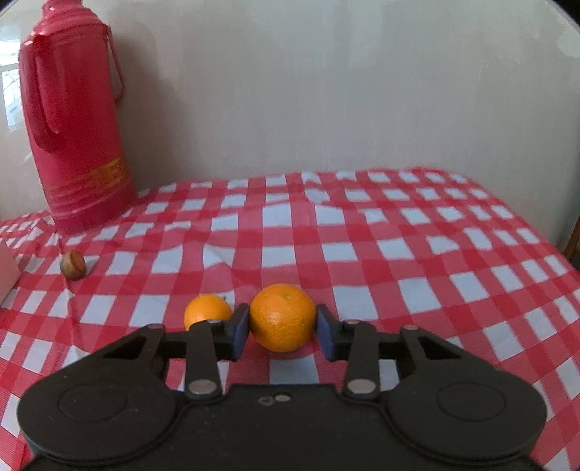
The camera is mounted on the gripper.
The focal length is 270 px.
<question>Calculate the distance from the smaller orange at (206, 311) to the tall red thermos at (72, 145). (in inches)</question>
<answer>11.2 inches</answer>
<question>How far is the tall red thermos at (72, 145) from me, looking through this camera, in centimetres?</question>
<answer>24.4 centimetres</answer>
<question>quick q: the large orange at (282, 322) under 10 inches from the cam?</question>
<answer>Yes</answer>
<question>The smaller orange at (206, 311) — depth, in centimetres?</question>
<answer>16.1 centimetres</answer>
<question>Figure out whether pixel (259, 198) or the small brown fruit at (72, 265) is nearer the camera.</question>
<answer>The small brown fruit at (72, 265)</answer>
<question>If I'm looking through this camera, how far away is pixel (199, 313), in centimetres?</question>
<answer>16.1 centimetres</answer>
